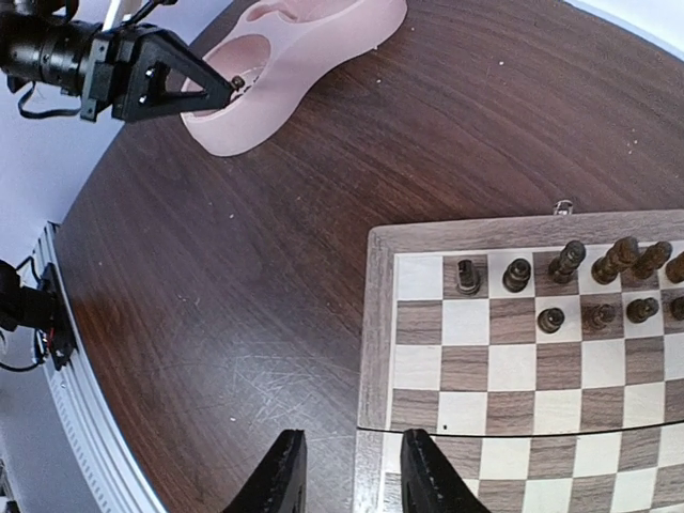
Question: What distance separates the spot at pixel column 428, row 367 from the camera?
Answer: Approximately 22.1cm.

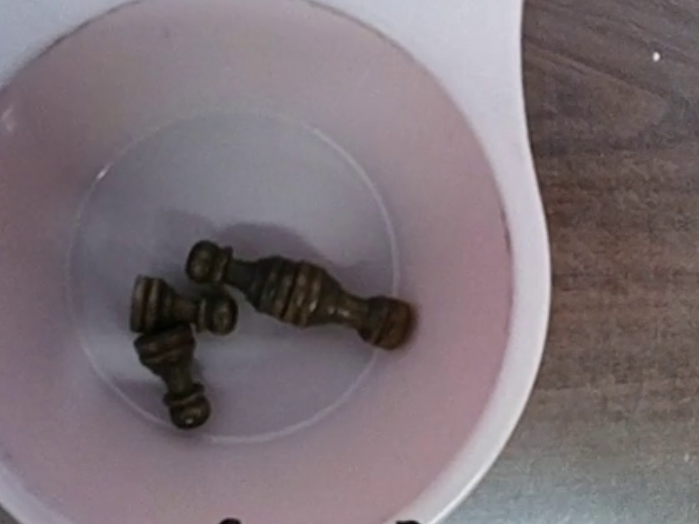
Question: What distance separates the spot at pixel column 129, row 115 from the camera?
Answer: Approximately 13.3cm.

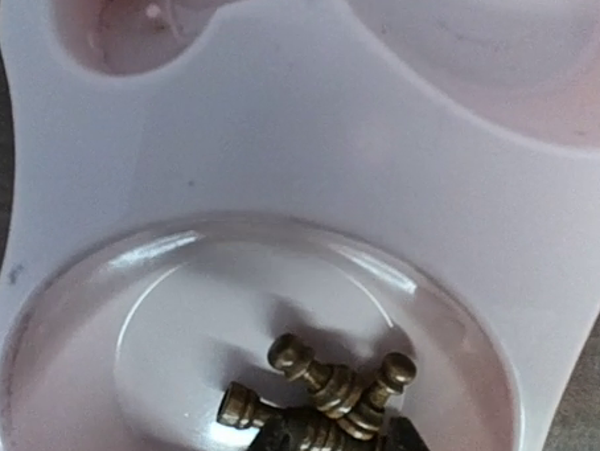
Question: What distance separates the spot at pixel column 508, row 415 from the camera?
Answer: Approximately 8.7cm.

